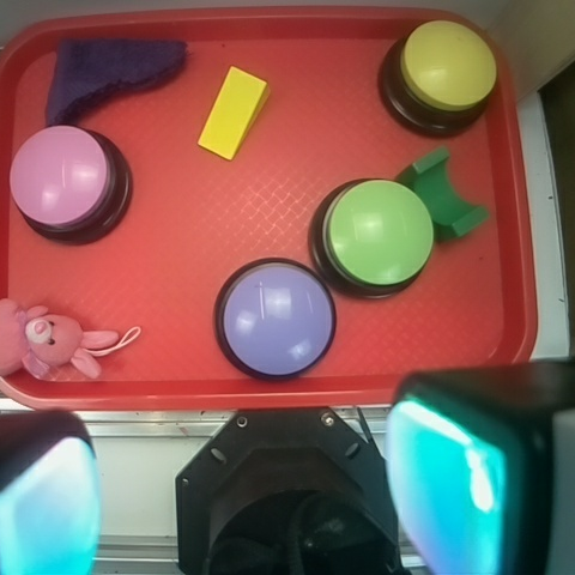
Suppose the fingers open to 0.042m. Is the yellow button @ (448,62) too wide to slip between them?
Yes

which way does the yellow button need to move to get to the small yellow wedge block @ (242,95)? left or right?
left

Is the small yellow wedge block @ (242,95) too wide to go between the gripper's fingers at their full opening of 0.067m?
No

